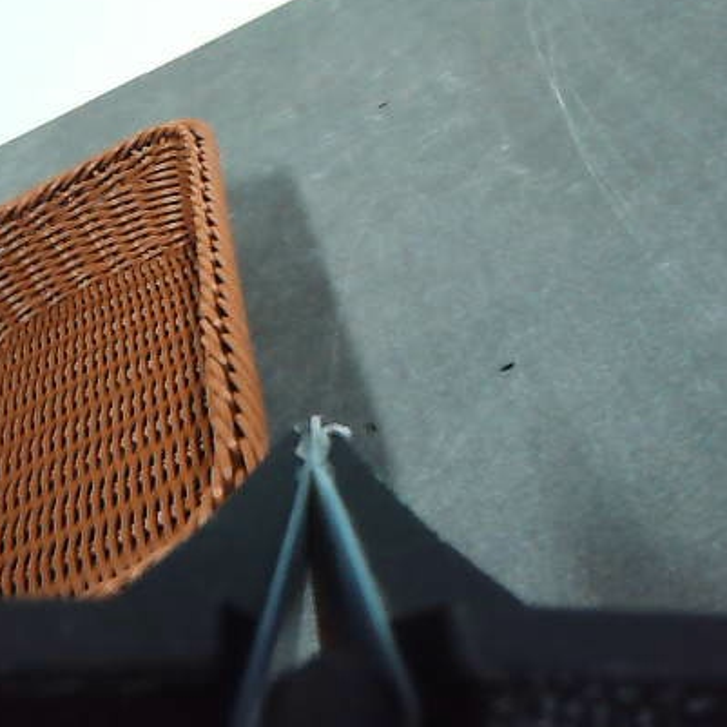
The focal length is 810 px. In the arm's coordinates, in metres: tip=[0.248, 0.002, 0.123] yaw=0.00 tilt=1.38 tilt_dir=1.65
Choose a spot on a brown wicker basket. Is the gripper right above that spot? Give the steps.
Brown wicker basket: pixel (38, 410)
Spot straight below the gripper: below the image
Offset right in the image ≈ -0.176 m
Offset up in the image ≈ 0.181 m
Image right, in the arm's axes = (cos(yaw), sin(yaw)) = (cos(0.00), sin(0.00)) = (1.000, 0.000)
Image up, in the arm's axes = (-sin(yaw), cos(yaw)) = (0.000, 1.000)
Move = offset right · image right + offset up · image up = -0.176 · (1.000, 0.000) + 0.181 · (0.000, 1.000) = (-0.176, 0.181) m
Target = tip + move = (0.248, 0.002) + (-0.176, 0.181) = (0.072, 0.183) m
Distance to move = √((-0.176)² + 0.181²) = 0.252 m
Lined up (within 0.02 m)? 0.252 ≥ 0.02, so no
